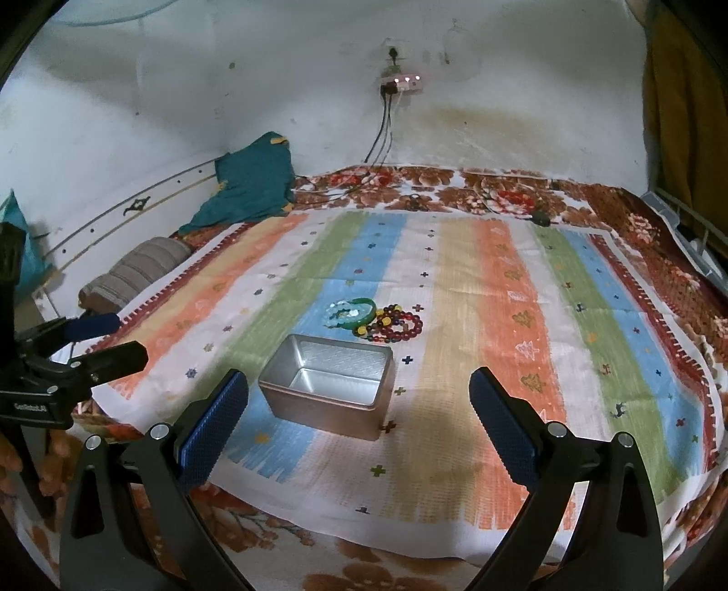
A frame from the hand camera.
the surface at (x=183, y=209) range from camera: 1.04 meters
the surface at (x=319, y=106) depth value: 1.02 meters
more distant of the surface at (x=359, y=396) / the surface at (x=401, y=205): The surface at (x=401, y=205)
